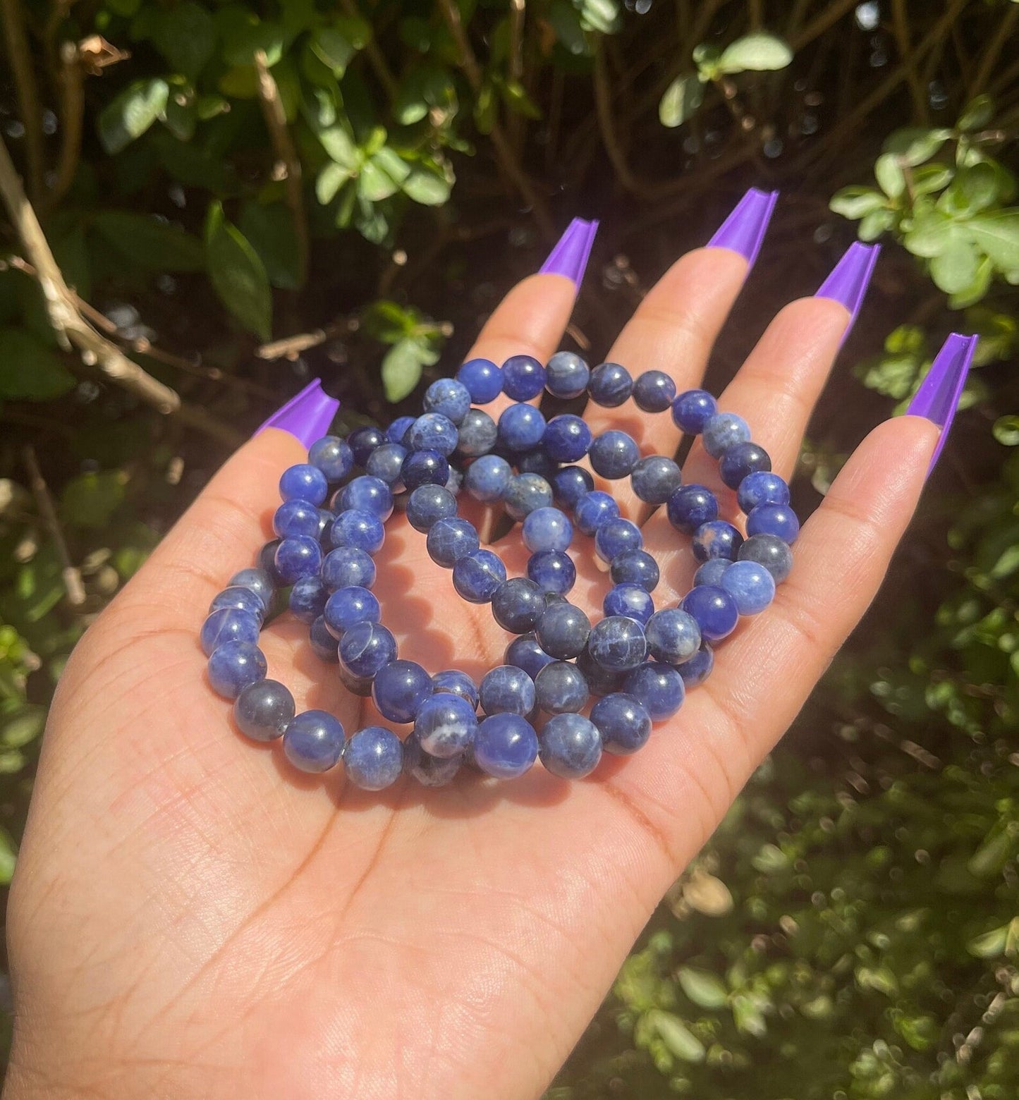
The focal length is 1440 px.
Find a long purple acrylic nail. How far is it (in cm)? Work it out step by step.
Pixel: (944, 386)
Edge pixels: (928, 475), (960, 333)
Size in the image = sqrt((960 - 928)^2 + (475 - 333)^2) = 146 px
Real size ≈ 2.0 cm
Distance = focal length * real size / size in the image = 1440 * 2.0 / 146 = 19.7 cm
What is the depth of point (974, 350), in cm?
20.1
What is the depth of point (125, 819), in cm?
17.4
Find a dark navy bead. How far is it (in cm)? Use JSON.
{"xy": [400, 689], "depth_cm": 18.4}
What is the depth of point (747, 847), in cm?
24.6
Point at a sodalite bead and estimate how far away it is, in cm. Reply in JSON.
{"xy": [505, 746], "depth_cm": 17.7}
